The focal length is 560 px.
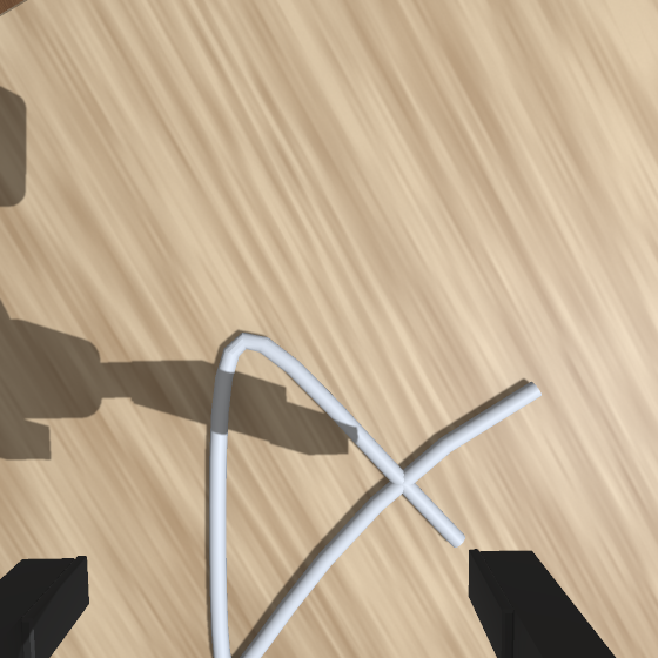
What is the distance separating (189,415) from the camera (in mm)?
196

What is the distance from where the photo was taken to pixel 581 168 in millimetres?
192

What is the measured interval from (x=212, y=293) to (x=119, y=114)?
0.067 m

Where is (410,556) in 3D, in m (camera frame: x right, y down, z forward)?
(0.029, 0.081, 0.201)

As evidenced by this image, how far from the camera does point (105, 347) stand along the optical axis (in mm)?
194

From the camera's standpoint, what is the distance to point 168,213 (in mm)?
191

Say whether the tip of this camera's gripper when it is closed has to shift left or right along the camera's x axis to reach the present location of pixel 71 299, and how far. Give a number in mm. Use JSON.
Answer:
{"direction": "left", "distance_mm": 77}

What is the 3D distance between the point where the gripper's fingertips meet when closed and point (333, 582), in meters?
0.081

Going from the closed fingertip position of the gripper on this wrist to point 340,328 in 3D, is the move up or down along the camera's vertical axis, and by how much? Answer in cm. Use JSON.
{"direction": "up", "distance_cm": 5.7}

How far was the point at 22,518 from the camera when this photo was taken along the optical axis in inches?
7.81

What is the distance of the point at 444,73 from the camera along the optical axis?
0.189m

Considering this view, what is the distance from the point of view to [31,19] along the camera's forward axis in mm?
185

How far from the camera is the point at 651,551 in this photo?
0.202m

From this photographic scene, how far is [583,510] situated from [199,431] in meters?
0.139

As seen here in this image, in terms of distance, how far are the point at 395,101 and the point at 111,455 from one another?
156 millimetres

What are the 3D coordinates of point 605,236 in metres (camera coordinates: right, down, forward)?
(0.095, -0.032, 0.193)

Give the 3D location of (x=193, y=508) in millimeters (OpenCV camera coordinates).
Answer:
(-48, 63, 199)

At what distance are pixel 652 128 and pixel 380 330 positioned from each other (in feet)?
0.376

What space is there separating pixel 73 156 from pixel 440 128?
123mm

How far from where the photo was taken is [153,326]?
0.194 m

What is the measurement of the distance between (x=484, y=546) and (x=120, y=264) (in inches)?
6.35

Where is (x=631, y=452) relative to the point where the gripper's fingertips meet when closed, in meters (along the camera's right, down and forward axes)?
(0.118, -0.013, 0.071)
